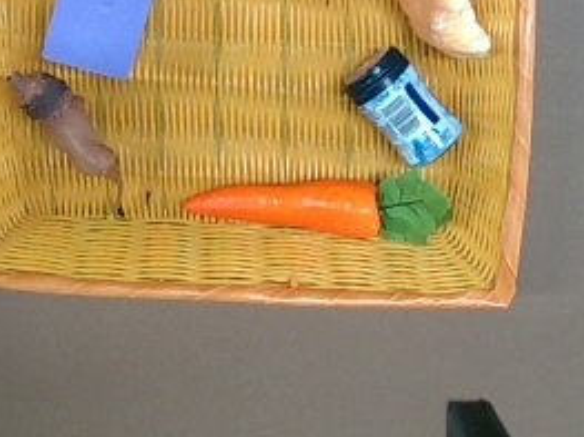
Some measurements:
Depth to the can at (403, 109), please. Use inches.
approx. 23.3 in

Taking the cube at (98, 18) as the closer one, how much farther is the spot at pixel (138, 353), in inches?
approx. 5.3 in

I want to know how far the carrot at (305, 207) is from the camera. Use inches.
approx. 24.6 in

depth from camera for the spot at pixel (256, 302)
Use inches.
approx. 26.4 in

